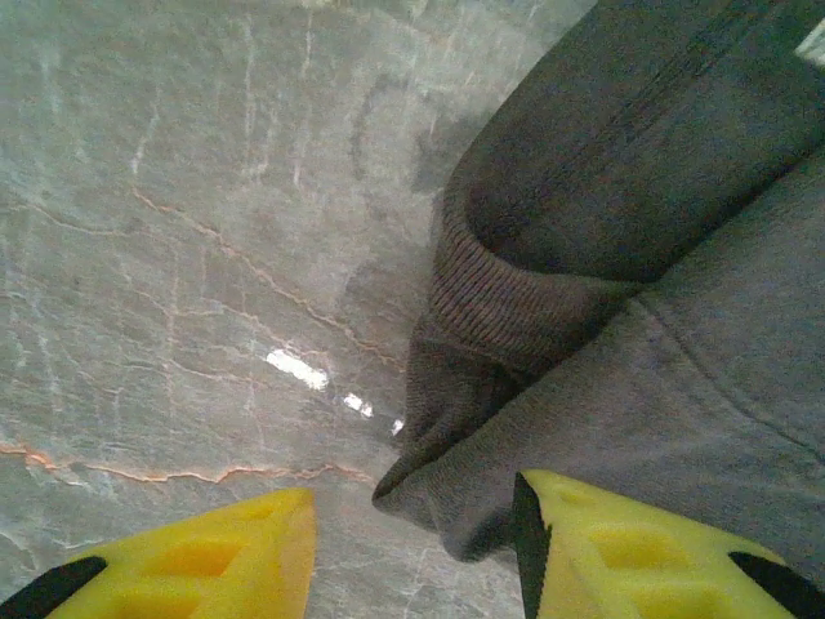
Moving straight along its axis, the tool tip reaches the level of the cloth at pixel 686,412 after 1.6 cm.
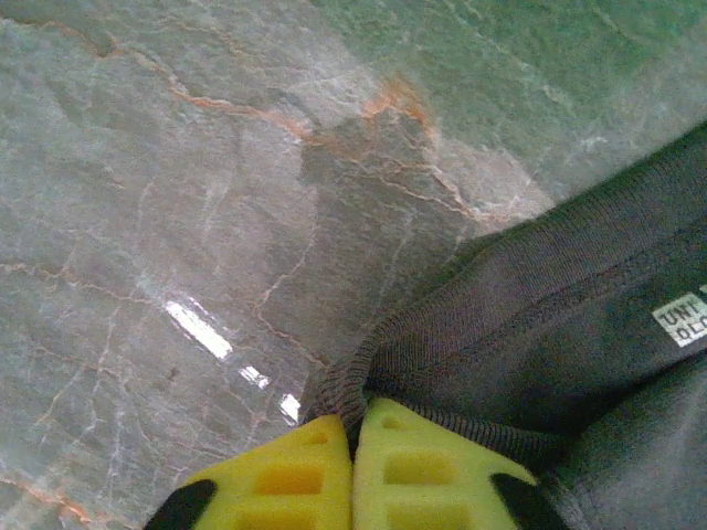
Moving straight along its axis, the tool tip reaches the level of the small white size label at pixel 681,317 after 2.2 cm.
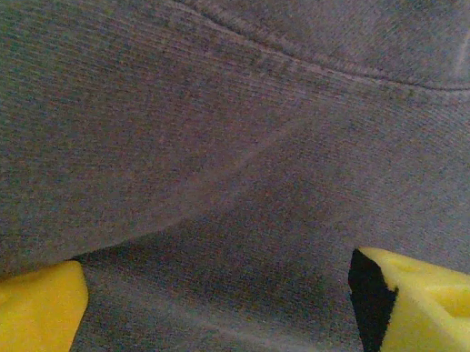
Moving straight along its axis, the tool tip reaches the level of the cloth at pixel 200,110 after 2.0 cm.
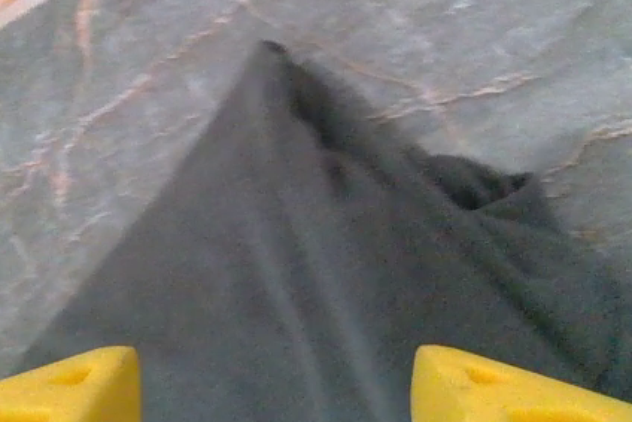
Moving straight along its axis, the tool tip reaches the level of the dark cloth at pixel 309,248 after 9.9 cm.
